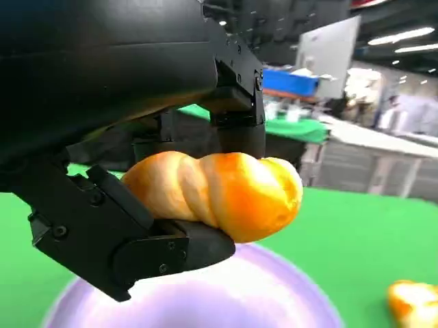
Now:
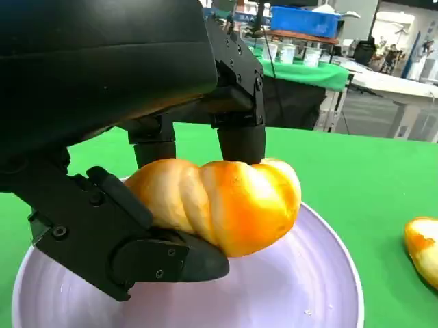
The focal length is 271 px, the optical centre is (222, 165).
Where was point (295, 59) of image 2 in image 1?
[278, 114]
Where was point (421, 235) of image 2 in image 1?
[402, 300]
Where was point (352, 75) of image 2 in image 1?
[330, 130]
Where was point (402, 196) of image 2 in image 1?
[381, 255]
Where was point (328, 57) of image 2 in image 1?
[308, 112]
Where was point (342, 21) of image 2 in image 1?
[318, 82]
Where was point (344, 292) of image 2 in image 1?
out of view
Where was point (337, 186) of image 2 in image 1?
[323, 246]
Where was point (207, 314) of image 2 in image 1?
out of view
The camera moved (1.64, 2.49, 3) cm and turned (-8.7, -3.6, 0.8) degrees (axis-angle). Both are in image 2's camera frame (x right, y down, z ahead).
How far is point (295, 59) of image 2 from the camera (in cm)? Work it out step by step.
Match in image 1: (278, 114)
Lens distortion: small
Without the rotation = (278, 114) rotated by (8.7, 3.6, -0.8) degrees = (298, 68)
Shift in y = 68 - 59 = 9 px, too small to triangulate
Depth by eye: about 96.1 cm
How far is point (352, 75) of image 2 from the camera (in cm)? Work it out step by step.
Match in image 1: (330, 130)
Lens distortion: small
Without the rotation = (330, 130) rotated by (8.7, 3.6, -0.8) degrees = (353, 84)
Shift in y = 84 - 75 = 9 px, too small to triangulate
Depth by eye: about 92.9 cm
